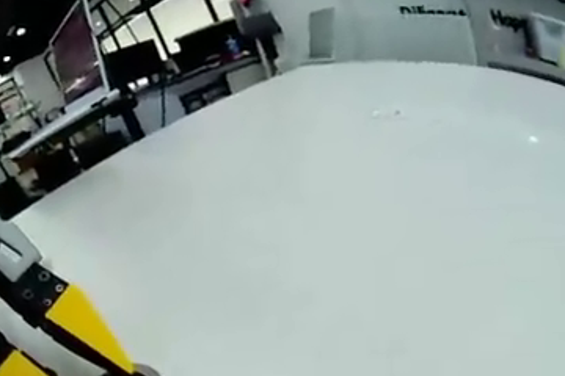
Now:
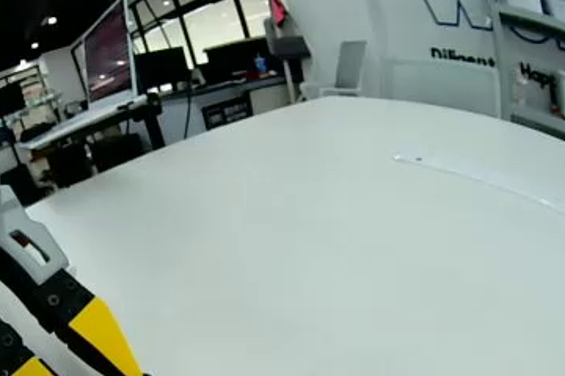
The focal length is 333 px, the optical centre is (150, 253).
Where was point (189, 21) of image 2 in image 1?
[156, 13]
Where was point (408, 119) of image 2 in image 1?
[383, 77]
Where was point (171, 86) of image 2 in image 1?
[147, 80]
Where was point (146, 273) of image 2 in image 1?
[131, 259]
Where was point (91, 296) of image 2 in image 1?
[65, 285]
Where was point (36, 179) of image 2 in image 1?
[26, 189]
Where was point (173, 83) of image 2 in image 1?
[148, 76]
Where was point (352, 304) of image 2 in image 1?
[339, 260]
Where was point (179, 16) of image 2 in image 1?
[146, 10]
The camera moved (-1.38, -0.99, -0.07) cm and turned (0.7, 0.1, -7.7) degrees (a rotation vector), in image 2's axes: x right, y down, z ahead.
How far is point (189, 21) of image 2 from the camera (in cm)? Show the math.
In image 1: (156, 13)
Lens distortion: too large to triangulate
Estimated depth ≈ 317.6 cm
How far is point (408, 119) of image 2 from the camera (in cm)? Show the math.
In image 1: (383, 77)
Lens distortion: too large to triangulate
Estimated depth ≈ 47.9 cm
